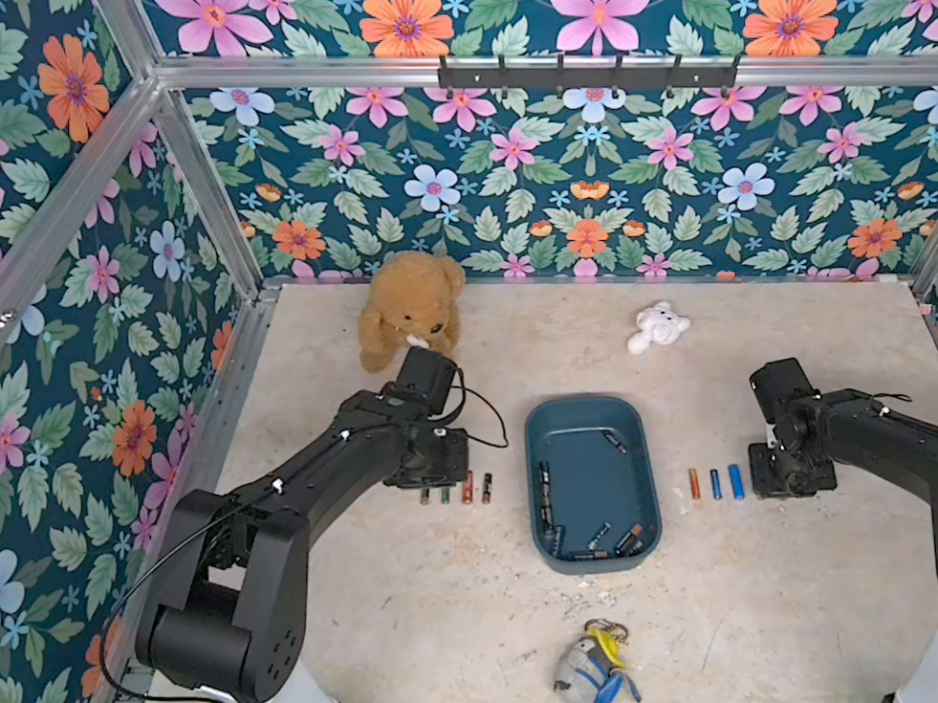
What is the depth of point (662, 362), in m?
1.117
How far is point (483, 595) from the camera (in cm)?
89.1
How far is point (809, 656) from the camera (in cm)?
84.3
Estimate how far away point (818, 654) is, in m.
0.845
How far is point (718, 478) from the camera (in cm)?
98.5
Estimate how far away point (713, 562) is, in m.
0.915
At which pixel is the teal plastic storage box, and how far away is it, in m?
(594, 486), 0.975 m
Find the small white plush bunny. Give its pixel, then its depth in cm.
(657, 323), 113.1 cm
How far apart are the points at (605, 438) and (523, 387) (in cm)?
16.1
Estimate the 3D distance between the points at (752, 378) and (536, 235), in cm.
49.0
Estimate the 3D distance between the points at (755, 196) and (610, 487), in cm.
53.1
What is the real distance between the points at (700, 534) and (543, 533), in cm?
21.0
